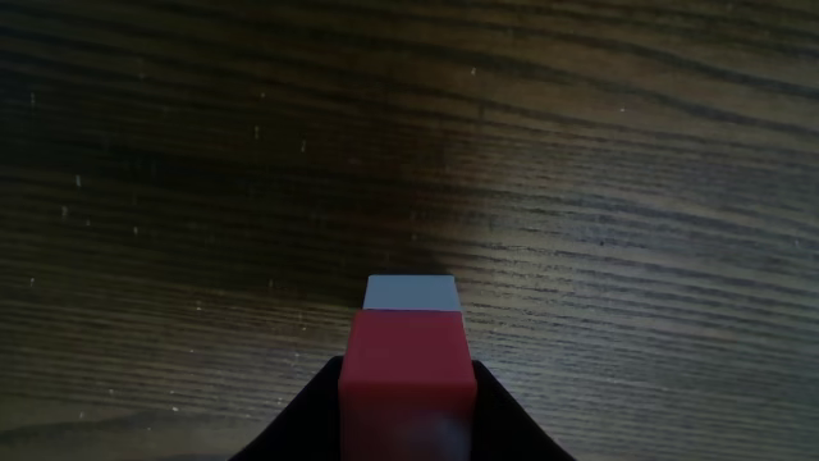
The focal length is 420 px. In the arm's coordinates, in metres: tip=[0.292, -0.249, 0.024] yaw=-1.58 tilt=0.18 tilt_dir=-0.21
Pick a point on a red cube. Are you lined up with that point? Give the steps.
Red cube: pixel (406, 356)
Going straight down, the gripper lands at: (402, 384)
Gap right in the picture ≈ 0.000 m
Gap up in the picture ≈ 0.012 m
Picture right, in the arm's axes = (cos(yaw), sin(yaw)) = (cos(-1.58), sin(-1.58)) = (-0.009, -1.000)
Picture up, in the arm's axes = (-sin(yaw), cos(yaw)) = (1.000, -0.009)
Move = gap right * picture right + gap up * picture up = 0.000 * (-0.009, -1.000) + 0.012 * (1.000, -0.009) = (0.012, 0.000) m
New position = tip + move = (0.292, -0.249) + (0.012, 0.000) = (0.304, -0.249) m
Distance to move = sqrt(0.012^2 + 0.000^2) = 0.012 m
Lined up (within 0.02 m)? 0.012 < 0.02, so yes
